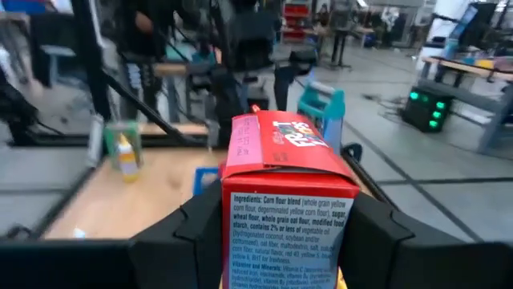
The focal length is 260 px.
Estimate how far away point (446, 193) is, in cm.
213.8
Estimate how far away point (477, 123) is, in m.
3.128
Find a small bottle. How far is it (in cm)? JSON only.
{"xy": [129, 167], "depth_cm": 63.7}
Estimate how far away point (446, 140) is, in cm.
310.3
